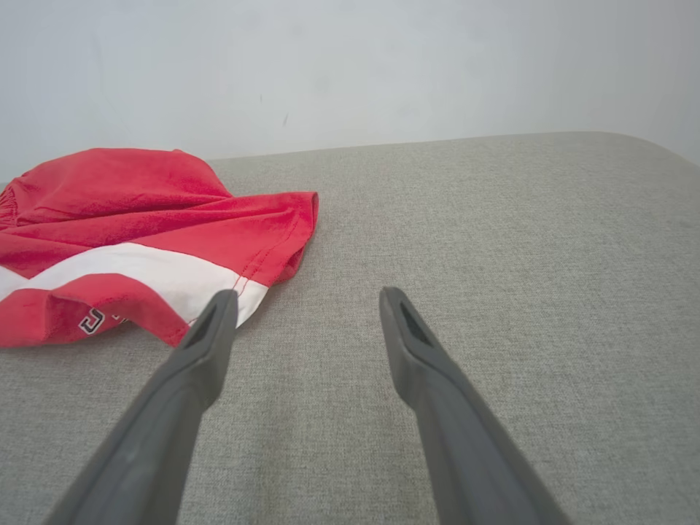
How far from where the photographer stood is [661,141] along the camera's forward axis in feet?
1.870

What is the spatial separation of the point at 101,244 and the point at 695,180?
46.1 cm

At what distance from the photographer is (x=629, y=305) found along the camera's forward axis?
0.643 feet

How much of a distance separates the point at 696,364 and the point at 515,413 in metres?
0.089

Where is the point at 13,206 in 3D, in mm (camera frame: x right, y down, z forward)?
(-274, -46, 263)

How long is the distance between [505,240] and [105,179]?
0.262m

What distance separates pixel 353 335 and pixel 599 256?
6.29 inches

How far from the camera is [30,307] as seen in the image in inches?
6.55

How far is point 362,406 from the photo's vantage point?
15.9 centimetres

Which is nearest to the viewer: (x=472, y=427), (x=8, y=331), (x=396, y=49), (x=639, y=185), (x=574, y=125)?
(x=472, y=427)

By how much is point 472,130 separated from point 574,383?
478mm

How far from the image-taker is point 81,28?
46.0cm

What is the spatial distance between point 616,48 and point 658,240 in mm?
414

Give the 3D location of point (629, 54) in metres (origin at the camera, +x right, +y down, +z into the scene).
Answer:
(0.383, -0.286, 0.502)

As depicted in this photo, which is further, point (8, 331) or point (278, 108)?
point (278, 108)

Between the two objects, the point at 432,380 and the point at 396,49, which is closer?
the point at 432,380

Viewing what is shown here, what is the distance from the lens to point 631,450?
14.3 cm

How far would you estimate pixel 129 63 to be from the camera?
19.25 inches

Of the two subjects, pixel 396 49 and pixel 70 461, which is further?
pixel 396 49

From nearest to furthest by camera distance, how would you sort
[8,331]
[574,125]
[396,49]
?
[8,331] → [396,49] → [574,125]

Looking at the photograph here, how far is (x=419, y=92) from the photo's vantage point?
528 mm

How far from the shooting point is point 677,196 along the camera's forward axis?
286 millimetres

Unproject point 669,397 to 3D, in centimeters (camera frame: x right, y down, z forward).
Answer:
(13.5, 5.7, 15.7)
